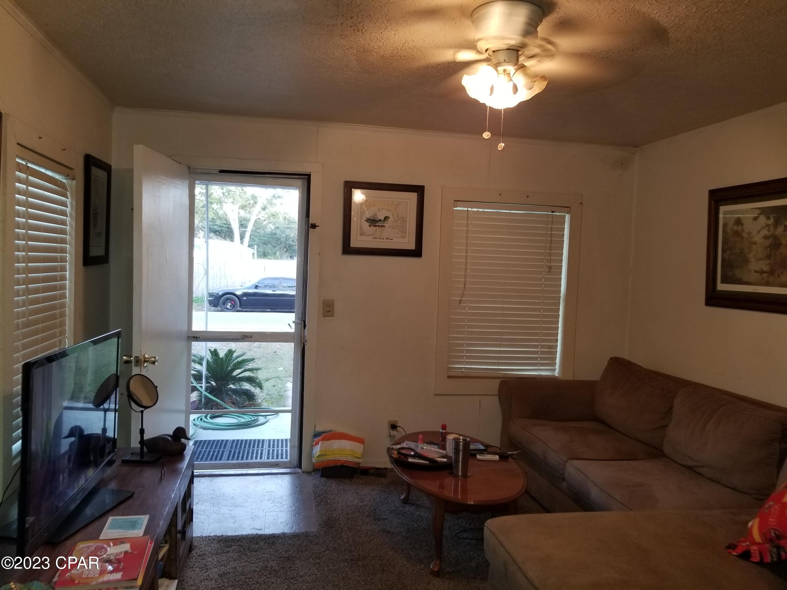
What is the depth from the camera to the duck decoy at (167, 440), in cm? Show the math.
Edge pixels: (148, 452), (188, 436)
Real span parallel to the image plane ≈ 20.1 cm
Span in the image = √((188 - 148)² + (452 - 436)²) = 43 px
Focal length ≈ 590 px
Distance from the camera = focal length × real span / span in the image = 590 × 20.1 / 43 = 275.8 cm
